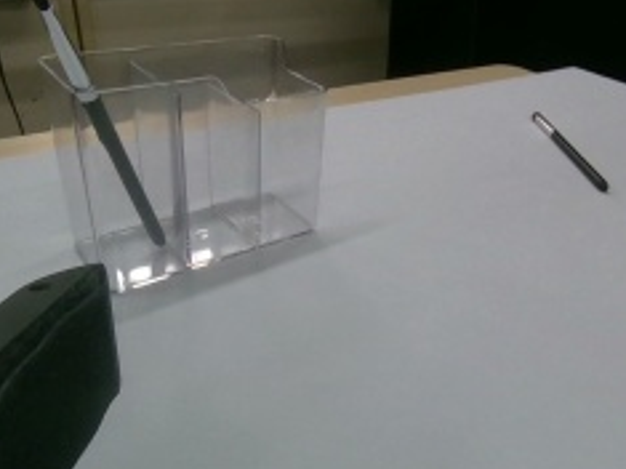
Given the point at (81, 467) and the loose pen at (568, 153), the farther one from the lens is the loose pen at (568, 153).
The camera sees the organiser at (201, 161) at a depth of 27.5 cm.
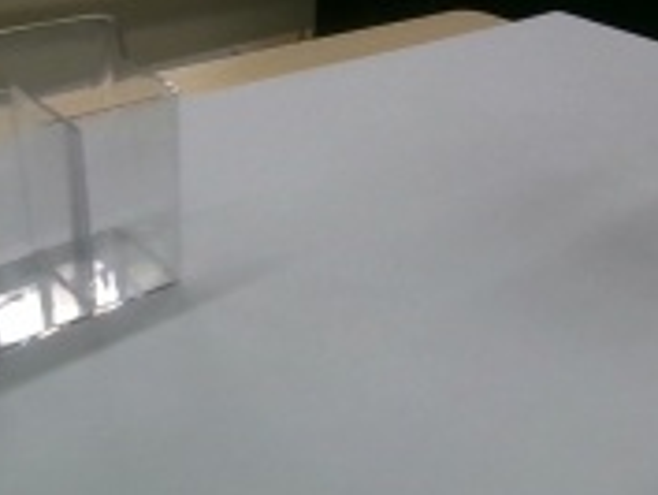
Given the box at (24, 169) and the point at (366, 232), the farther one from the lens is the point at (366, 232).
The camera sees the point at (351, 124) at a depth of 49.3 cm.
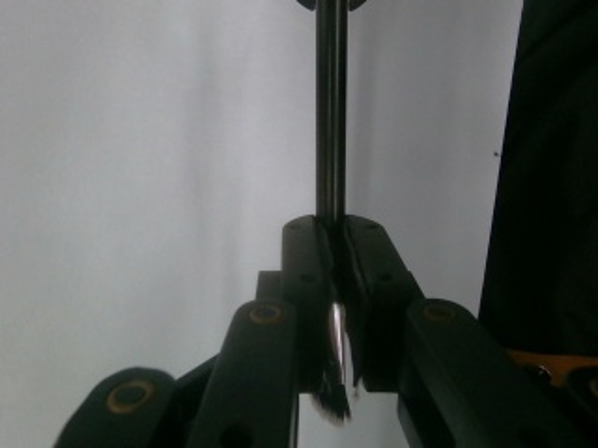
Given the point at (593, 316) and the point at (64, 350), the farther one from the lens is the point at (593, 316).
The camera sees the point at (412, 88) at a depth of 17.2 cm.
